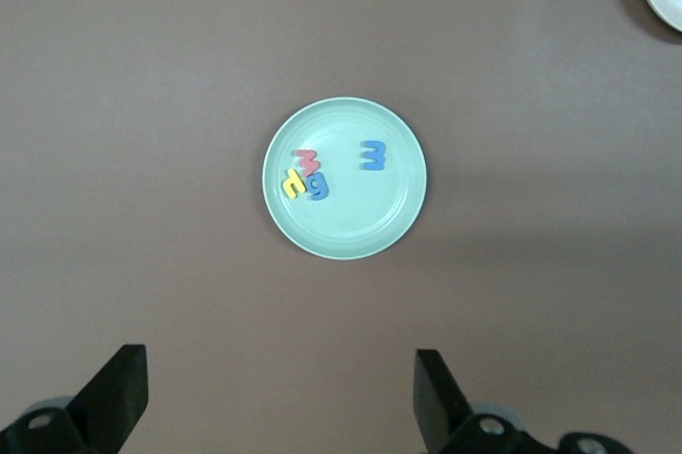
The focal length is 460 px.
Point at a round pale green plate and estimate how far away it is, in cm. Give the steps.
Location: (370, 207)
Endpoints: (263, 178), (425, 178)
Size in the image = 425 - 263 = 162 px
Real size: about 19.8 cm
Distance from the camera = focal length * real size / size in the image = 460 * 19.8 / 162 = 56.2 cm
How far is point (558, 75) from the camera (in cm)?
55.6
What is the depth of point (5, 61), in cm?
57.6
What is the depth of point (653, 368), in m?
0.604
